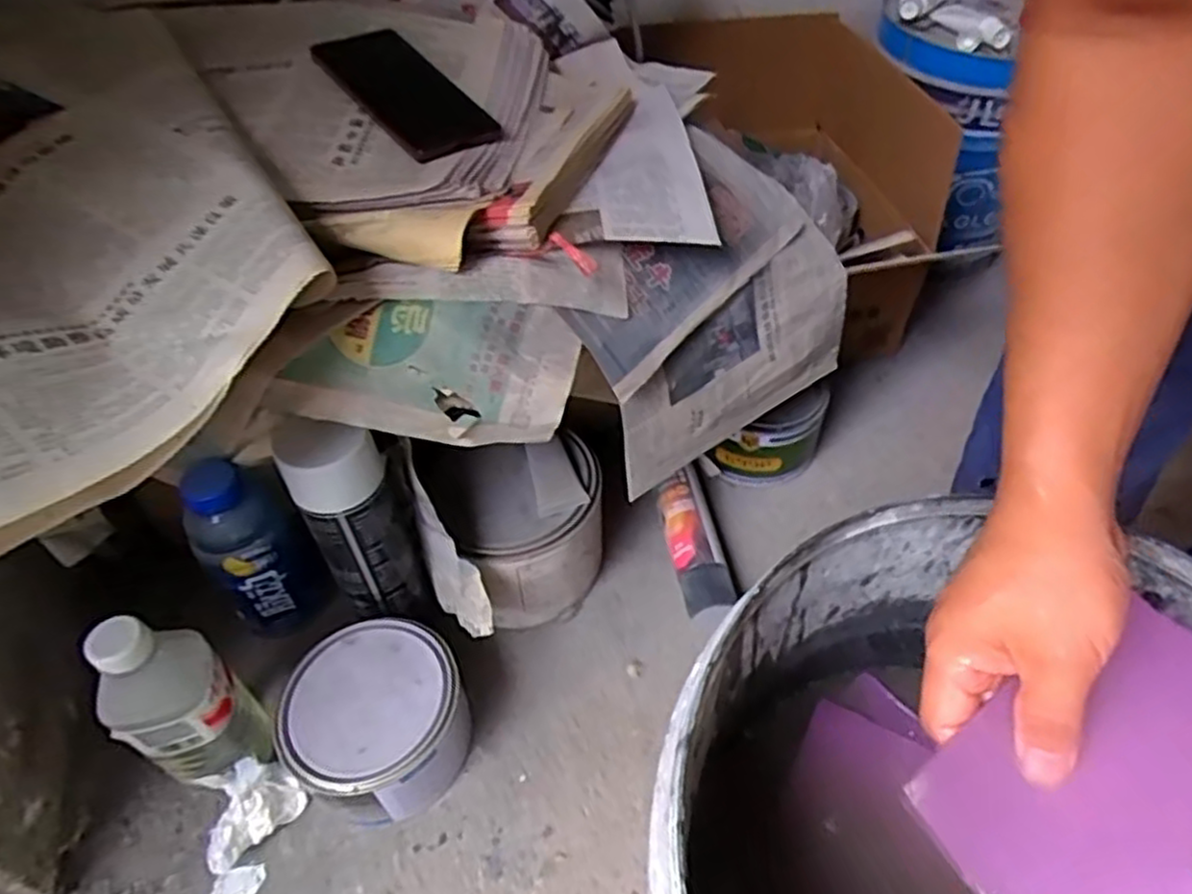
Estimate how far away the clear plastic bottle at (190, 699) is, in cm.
53.3
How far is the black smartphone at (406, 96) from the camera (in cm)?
57.9
